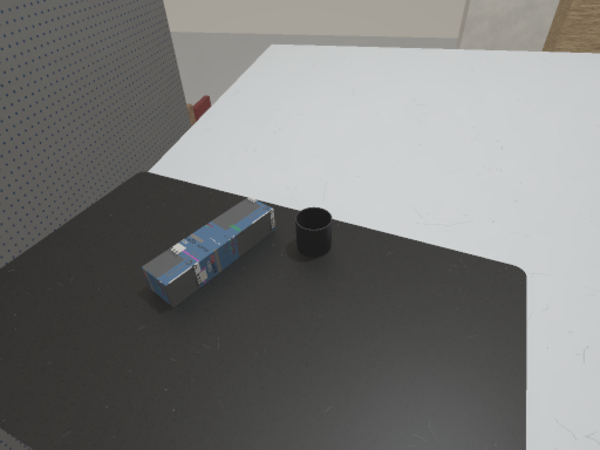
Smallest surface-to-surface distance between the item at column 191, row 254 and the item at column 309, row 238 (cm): 4
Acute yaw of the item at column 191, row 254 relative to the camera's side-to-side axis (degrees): 51
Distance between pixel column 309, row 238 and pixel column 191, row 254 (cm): 13
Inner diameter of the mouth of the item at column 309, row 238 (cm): 4
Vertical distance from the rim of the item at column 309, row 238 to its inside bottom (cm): 4
